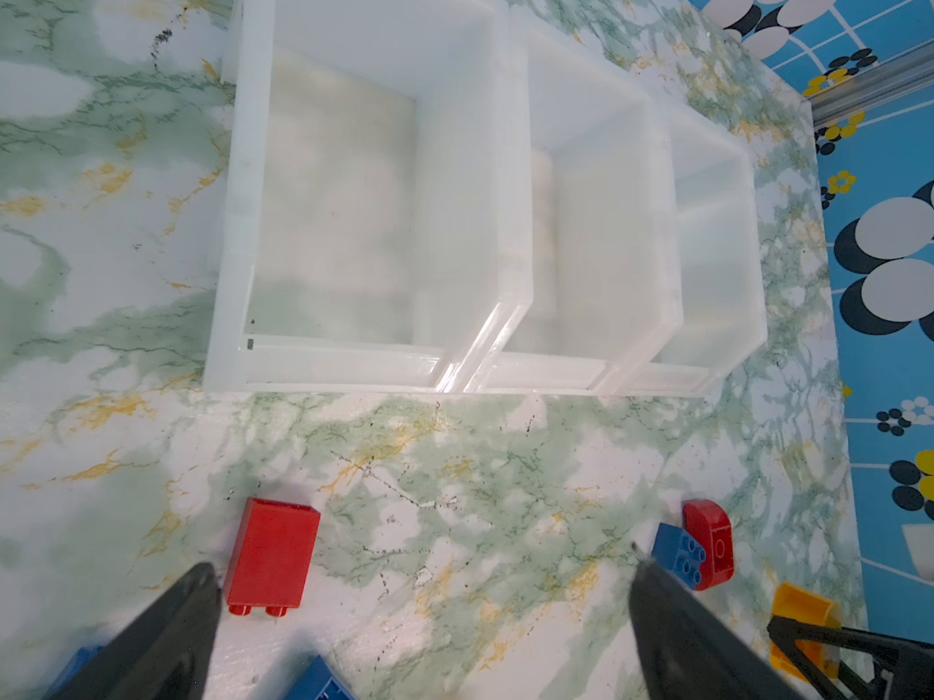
As the frame is displayed, does the container at pixel 374,287 sit down or up from the red lego at pixel 281,527?
up
Is the red lego at pixel 281,527 wider than a width of 8cm?
no
